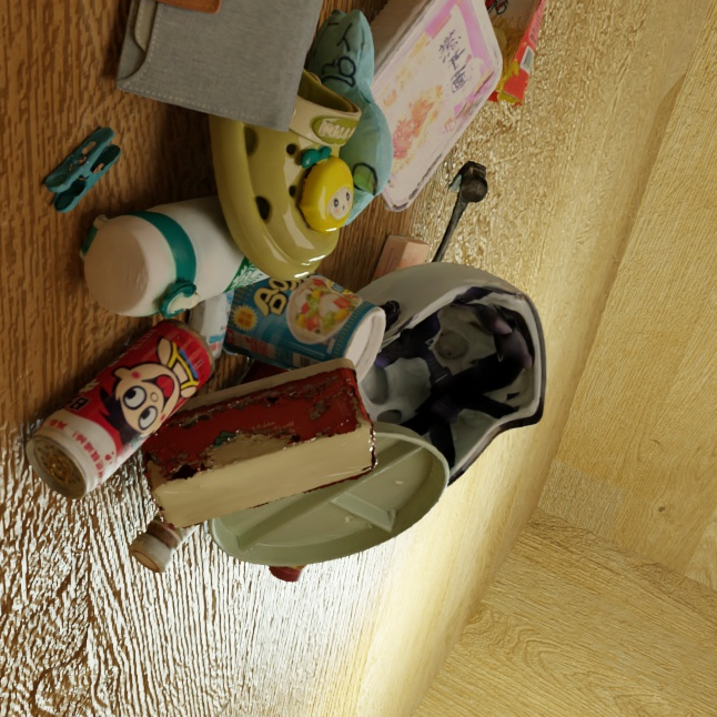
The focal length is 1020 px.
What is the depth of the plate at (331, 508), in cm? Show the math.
Edges: (238, 559), (434, 447)
Real size ~ 21.0 cm
Apparent size = sqrt((434 - 238)**2 + (559 - 447)**2) = 226 px
Depth = focal length * real size / apparent size = 1020 * 21.0 / 226 = 94.8 cm
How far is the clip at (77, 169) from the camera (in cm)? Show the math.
Edges: (114, 136), (52, 198)
Real size ~ 4.9 cm
Apparent size = sqrt((114 - 52)**2 + (198 - 136)**2) = 88 px
Depth = focal length * real size / apparent size = 1020 * 4.9 / 88 = 56.8 cm
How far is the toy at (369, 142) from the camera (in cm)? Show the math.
Edges: (331, 12), (368, 205)
Real size ~ 13.7 cm
Apparent size = sqrt((368 - 331)**2 + (205 - 12)**2) = 197 px
Depth = focal length * real size / apparent size = 1020 * 13.7 / 197 = 70.9 cm
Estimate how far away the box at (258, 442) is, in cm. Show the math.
Edges: (148, 483), (369, 418)
Real size ~ 17.1 cm
Apparent size = sqrt((369 - 148)**2 + (483 - 418)**2) = 230 px
Depth = focal length * real size / apparent size = 1020 * 17.1 / 230 = 75.8 cm
